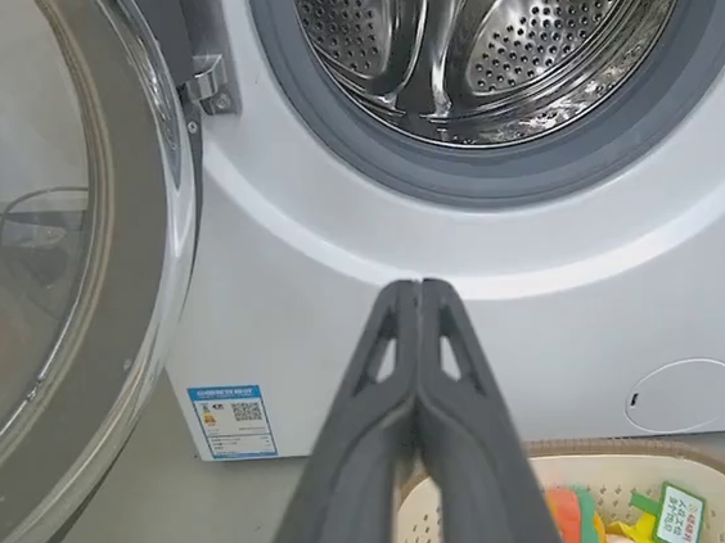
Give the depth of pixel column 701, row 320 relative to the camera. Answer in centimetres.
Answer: Approx. 54.1 cm
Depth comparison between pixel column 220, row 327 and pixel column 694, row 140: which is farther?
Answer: Pixel column 220, row 327
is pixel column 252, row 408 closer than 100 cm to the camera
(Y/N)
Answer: Y
